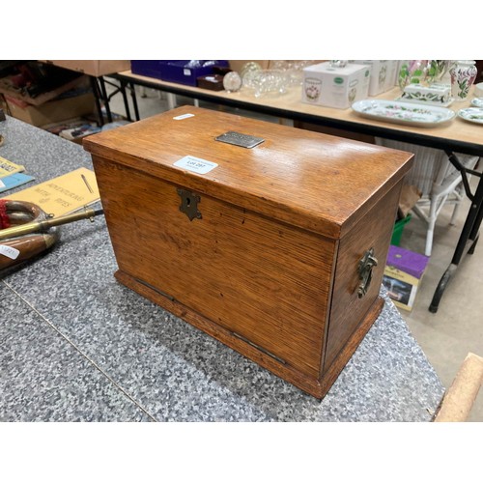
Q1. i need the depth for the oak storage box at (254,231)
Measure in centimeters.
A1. 77.5

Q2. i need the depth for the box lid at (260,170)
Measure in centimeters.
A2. 79.7

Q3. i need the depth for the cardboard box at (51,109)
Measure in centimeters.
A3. 257.8

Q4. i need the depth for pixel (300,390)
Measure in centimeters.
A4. 83.7

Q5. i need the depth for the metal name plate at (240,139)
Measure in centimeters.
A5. 87.0

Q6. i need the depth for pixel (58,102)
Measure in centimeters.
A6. 259.9

